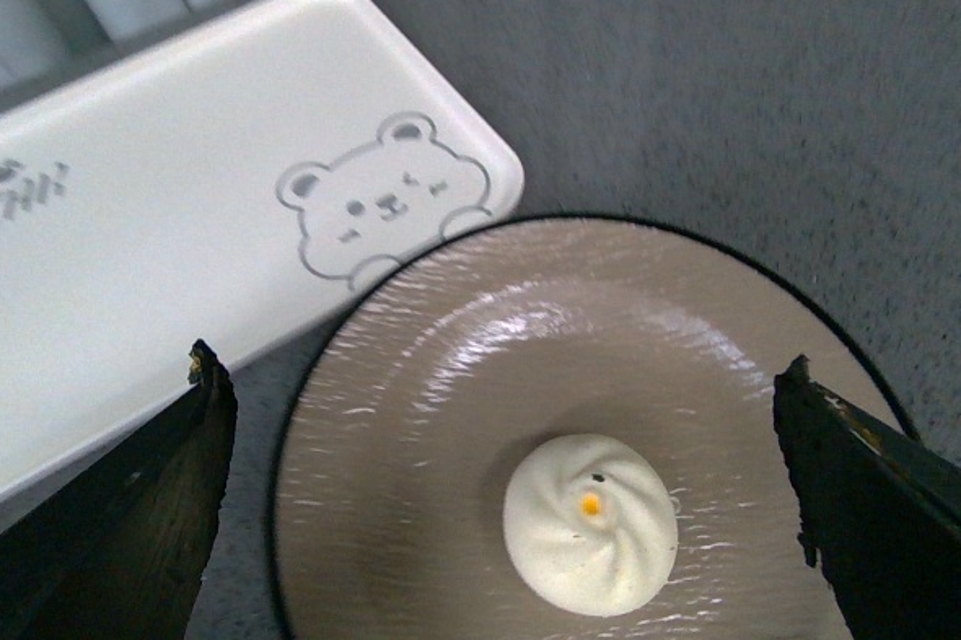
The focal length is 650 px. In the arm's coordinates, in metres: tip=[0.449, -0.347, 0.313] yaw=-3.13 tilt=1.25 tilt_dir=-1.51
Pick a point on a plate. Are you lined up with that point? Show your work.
Plate: at (458, 398)
Going straight down, the gripper lands at: (520, 624)
Offset right in the image: about -0.018 m
Offset up in the image: about 0.079 m
Image right, in the arm's axes = (cos(yaw), sin(yaw)) = (cos(-3.13), sin(-3.13)) = (-1.000, -0.012)
Image up, in the arm's axes = (-sin(yaw), cos(yaw)) = (0.012, -1.000)
Move = offset right * image right + offset up * image up = -0.018 * (-1.000, -0.012) + 0.079 * (0.012, -1.000) = (0.019, -0.079) m
Target = tip + move = (0.449, -0.347) + (0.019, -0.079) = (0.468, -0.426) m
Length of the move = sqrt(0.019^2 + (-0.079)^2) = 0.081 m
Lined up (within 0.02 m)? 0.081 >= 0.02, so no
